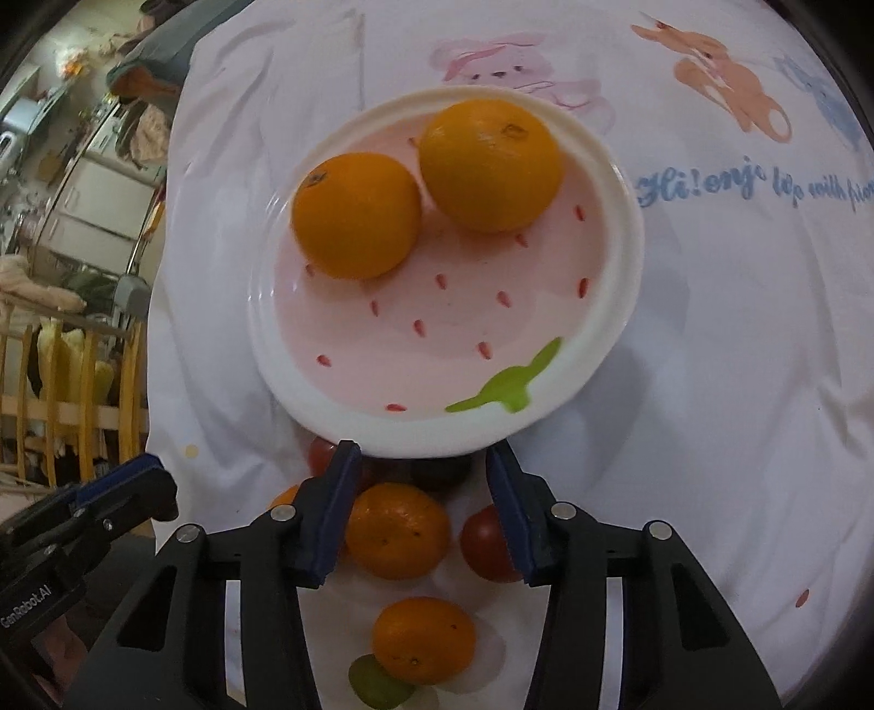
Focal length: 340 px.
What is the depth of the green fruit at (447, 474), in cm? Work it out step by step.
True size ≈ 2.4 cm
Edges: (410, 478), (470, 472)
Size in the image = √((470 − 410)² + (478 − 472)²) = 60 px
Distance from the camera = focal length × true size / size in the image = 340 × 2.4 / 60 = 13.6 cm
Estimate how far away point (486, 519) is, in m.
0.113
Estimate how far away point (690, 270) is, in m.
0.105
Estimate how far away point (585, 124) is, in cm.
13.1
